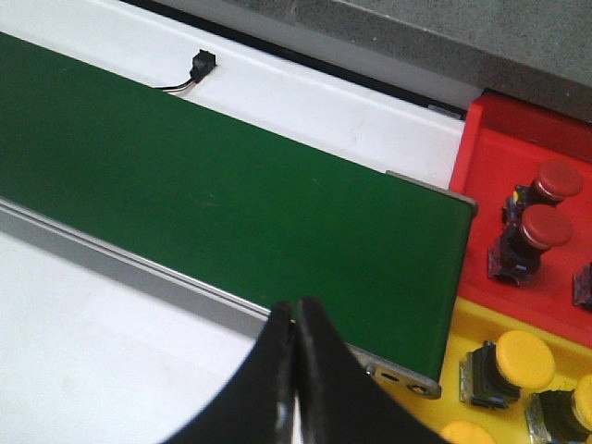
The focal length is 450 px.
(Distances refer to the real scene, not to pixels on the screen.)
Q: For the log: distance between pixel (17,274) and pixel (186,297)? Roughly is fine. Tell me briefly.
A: About 5 in.
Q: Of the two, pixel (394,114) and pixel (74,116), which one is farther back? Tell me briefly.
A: Pixel (394,114) is further away.
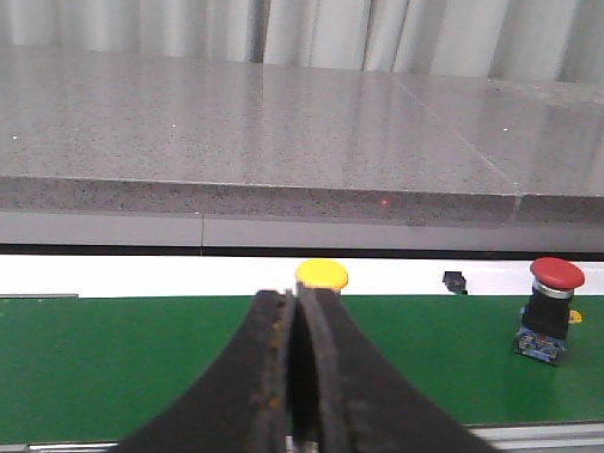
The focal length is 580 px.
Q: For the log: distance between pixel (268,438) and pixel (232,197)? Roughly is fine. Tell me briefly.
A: About 24 in.
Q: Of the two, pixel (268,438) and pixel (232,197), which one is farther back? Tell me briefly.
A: Pixel (232,197) is further away.
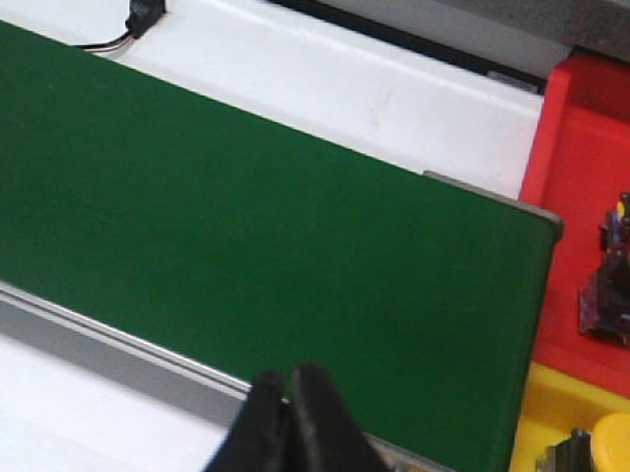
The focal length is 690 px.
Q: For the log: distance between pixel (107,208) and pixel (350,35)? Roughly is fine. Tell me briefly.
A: About 11 in.
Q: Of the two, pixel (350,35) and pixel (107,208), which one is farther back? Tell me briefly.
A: Pixel (350,35) is further away.
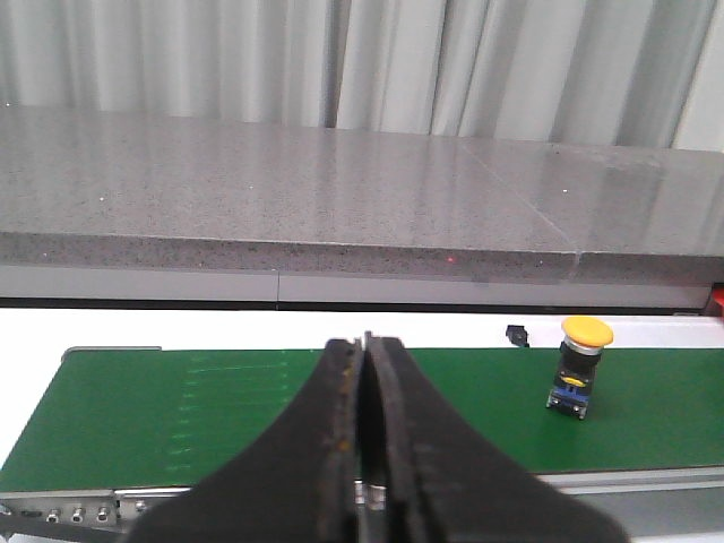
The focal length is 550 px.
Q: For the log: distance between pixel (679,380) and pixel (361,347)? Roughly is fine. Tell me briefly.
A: About 20 in.
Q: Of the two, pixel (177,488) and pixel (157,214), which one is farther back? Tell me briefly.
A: Pixel (157,214) is further away.
